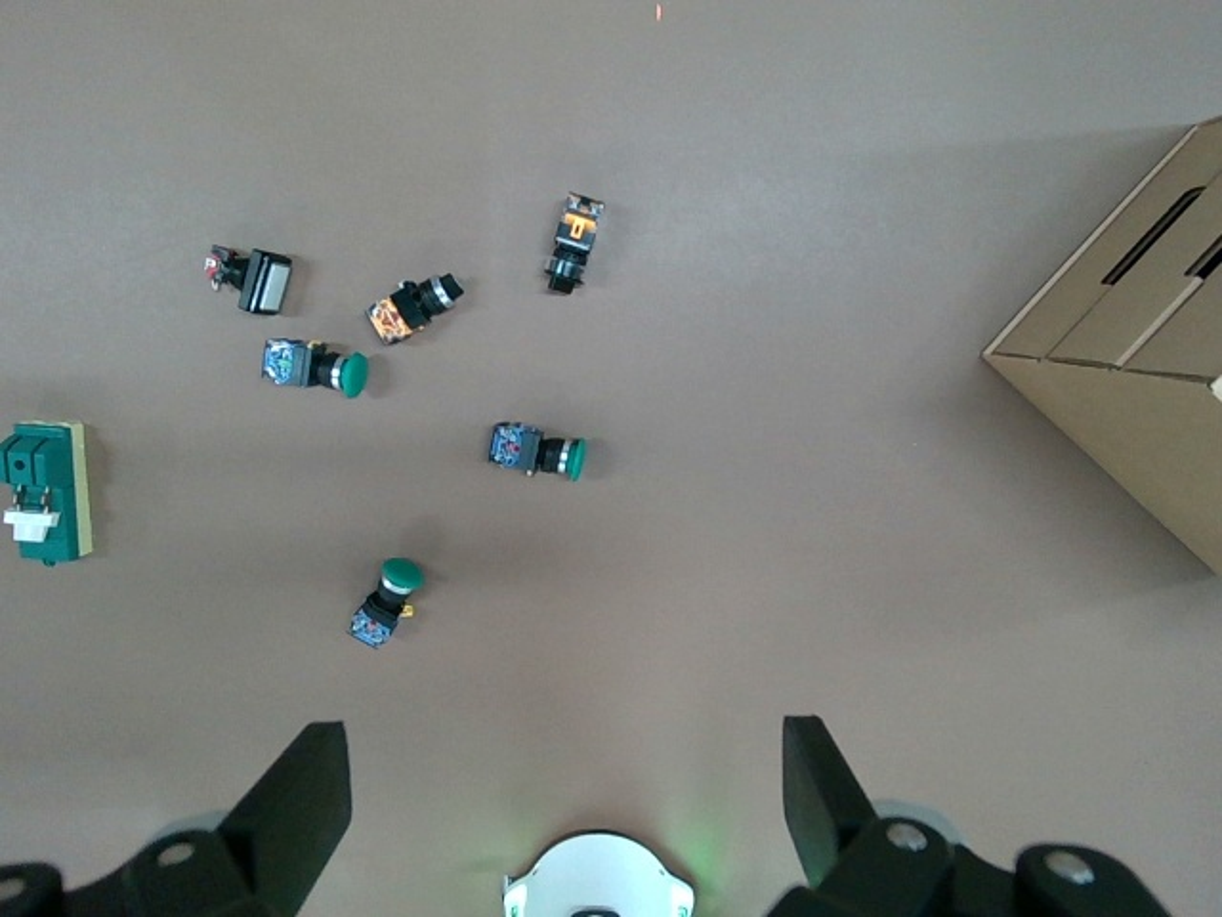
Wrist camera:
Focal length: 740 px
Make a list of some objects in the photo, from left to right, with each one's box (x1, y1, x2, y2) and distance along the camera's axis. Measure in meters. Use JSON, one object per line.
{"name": "black and silver component", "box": [204, 246, 292, 315], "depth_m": 0.589}
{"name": "blue motor with green cap", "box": [262, 338, 369, 399], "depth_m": 0.605}
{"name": "blue motor with green cap", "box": [349, 558, 424, 648], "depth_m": 0.649}
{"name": "blue motor with green cap", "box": [489, 422, 586, 481], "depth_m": 0.617}
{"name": "cardboard box", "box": [983, 118, 1222, 573], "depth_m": 0.470}

